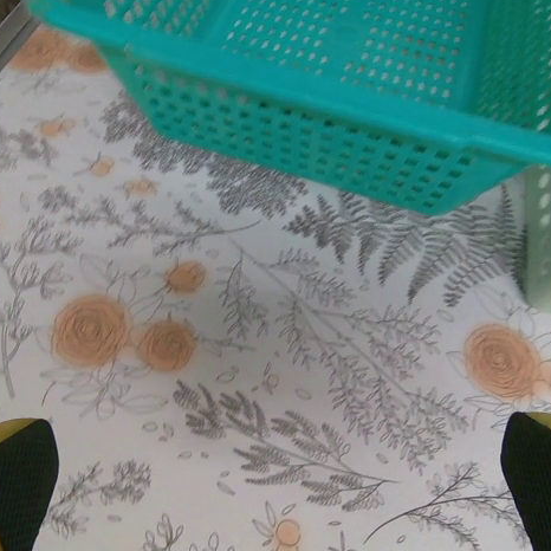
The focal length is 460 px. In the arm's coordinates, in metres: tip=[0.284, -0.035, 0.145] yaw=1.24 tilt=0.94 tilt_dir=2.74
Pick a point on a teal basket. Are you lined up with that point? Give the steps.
Teal basket: pixel (317, 80)
Spot straight below the gripper: (253, 478)
Gap right in the picture ≈ 0.020 m
Gap up in the picture ≈ 0.134 m
Picture right, in the arm's axes = (cos(yaw), sin(yaw)) = (cos(1.24), sin(1.24)) = (0.325, 0.946)
Picture up, in the arm's axes = (-sin(yaw), cos(yaw)) = (-0.946, 0.325)
Move = gap right × picture right + gap up × picture up = 0.020 × (0.325, 0.946) + 0.134 × (-0.946, 0.325) = (-0.120, 0.062) m
New position = tip + move = (0.284, -0.035) + (-0.120, 0.062) = (0.164, 0.027) m
Length of the move = √((-0.120)² + 0.062²) = 0.135 m
Lined up (within 0.02 m)? 0.135 ≥ 0.02, so no
